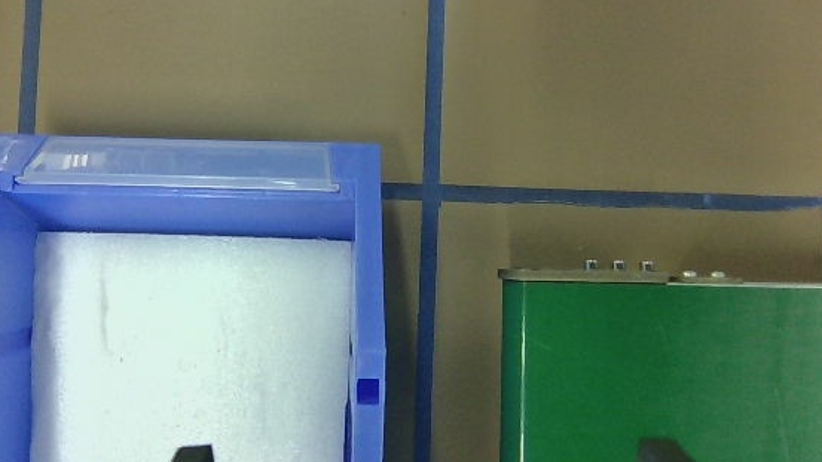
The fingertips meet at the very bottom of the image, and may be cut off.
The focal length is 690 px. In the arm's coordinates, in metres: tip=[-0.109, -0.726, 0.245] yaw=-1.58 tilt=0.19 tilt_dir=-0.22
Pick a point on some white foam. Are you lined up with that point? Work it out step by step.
White foam: pixel (173, 342)
Where the gripper would land: (390, 379)
Offset right in the image ≈ -0.111 m
Offset up in the image ≈ 0.005 m
Image right, in the arm's axes = (cos(yaw), sin(yaw)) = (cos(-1.58), sin(-1.58)) = (-0.009, -1.000)
Image up, in the arm's axes = (-sin(yaw), cos(yaw)) = (1.000, -0.009)
Move = offset right × image right + offset up × image up = -0.111 × (-0.009, -1.000) + 0.005 × (1.000, -0.009) = (0.006, 0.111) m
Goal = tip + move = (-0.109, -0.726) + (0.006, 0.111) = (-0.103, -0.615) m
Distance to move = √(0.006² + 0.111²) = 0.111 m
Lined up (within 0.02 m)? 0.111 ≥ 0.02, so no
